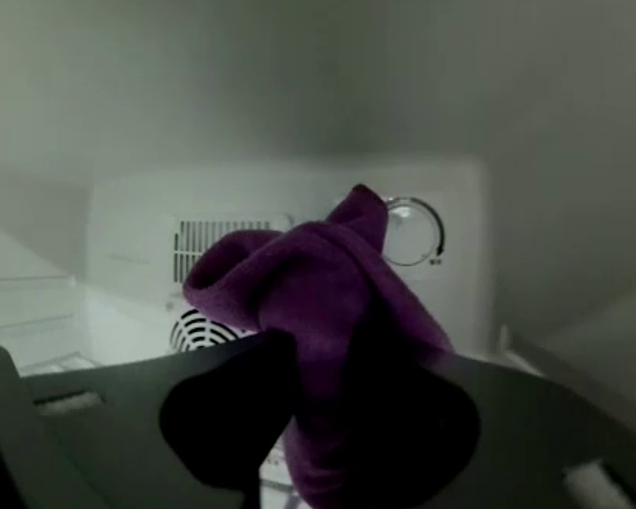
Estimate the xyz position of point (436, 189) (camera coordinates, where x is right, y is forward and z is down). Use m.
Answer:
(0.063, 0.112, -0.033)

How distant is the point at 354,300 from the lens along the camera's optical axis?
0.307 feet

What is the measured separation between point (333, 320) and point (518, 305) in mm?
103

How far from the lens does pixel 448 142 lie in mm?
103

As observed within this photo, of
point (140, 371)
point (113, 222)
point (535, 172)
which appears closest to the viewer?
point (140, 371)

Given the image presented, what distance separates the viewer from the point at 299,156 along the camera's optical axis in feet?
0.391

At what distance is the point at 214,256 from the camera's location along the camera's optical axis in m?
0.103

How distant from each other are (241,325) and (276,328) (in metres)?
0.020

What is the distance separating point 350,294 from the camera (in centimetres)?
9.3

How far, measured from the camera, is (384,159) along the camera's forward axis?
11.5cm

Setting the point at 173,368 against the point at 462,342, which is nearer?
the point at 173,368

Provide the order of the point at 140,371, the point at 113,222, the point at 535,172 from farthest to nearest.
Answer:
the point at 113,222 → the point at 535,172 → the point at 140,371

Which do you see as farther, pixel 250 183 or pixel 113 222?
pixel 113 222

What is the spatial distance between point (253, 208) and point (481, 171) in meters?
0.131

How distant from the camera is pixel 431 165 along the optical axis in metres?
0.111

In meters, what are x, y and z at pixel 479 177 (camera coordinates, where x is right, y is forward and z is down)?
(0.089, 0.107, -0.040)

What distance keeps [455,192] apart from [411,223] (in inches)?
1.17

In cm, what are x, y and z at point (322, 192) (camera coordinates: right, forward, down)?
(0.3, 12.3, -3.3)

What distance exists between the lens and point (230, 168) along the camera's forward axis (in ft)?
0.420

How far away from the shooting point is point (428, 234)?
0.115m

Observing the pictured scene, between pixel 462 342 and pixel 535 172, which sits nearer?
pixel 535 172

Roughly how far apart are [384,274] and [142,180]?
0.574 feet

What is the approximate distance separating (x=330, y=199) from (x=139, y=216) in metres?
0.146
